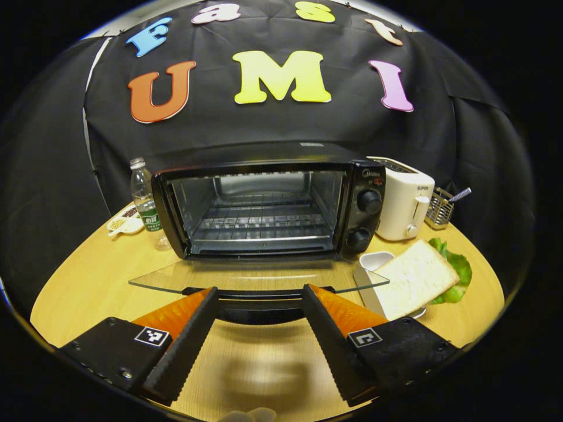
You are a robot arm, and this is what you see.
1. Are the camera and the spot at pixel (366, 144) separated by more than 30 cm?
Yes.
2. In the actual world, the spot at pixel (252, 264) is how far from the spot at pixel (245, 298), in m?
0.172 m.
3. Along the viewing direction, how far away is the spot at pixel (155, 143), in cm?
54.5 cm.
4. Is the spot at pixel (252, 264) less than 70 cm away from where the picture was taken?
Yes.
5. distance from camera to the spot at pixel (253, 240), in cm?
30.6 cm.
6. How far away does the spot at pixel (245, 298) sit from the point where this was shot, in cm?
14.1 cm.
